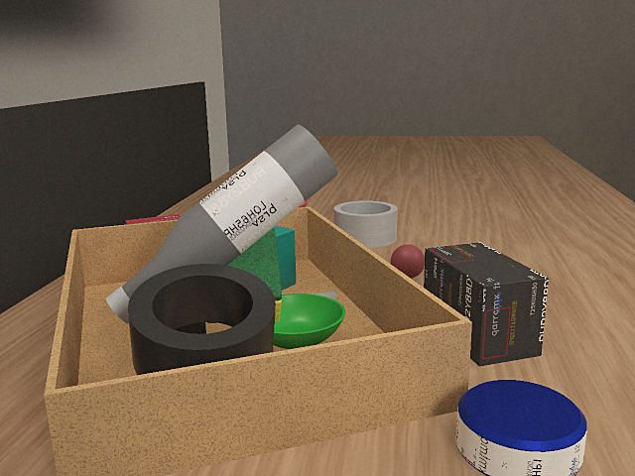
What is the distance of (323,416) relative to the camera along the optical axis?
1.464 ft

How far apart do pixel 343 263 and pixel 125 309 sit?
265 mm

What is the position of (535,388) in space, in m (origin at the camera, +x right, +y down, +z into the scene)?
(0.159, 0.110, 0.449)

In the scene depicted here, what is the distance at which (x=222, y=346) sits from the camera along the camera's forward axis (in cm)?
42.9

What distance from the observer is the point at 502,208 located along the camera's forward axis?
1104 millimetres

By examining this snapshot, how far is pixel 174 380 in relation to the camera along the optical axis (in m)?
0.401

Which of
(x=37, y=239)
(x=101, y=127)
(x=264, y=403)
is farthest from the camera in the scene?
(x=101, y=127)

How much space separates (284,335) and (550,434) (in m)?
0.243

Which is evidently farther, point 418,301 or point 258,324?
point 418,301

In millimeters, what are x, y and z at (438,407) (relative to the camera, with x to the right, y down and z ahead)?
(94, 131, 478)

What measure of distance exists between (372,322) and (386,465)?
228 millimetres

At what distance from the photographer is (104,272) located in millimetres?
760

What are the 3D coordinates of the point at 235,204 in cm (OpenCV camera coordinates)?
(-7.1, -2.9, 53.3)

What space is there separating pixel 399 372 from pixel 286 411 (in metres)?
0.089

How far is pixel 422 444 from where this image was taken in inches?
17.50

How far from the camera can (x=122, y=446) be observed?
0.402 meters

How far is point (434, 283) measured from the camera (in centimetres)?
62.4

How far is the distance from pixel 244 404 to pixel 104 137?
1209 millimetres

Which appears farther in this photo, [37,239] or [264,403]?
[37,239]

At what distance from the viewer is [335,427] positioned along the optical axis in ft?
1.483

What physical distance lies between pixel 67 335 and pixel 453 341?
30.5 cm

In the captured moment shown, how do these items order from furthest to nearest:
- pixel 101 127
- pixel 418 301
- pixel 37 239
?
1. pixel 101 127
2. pixel 37 239
3. pixel 418 301
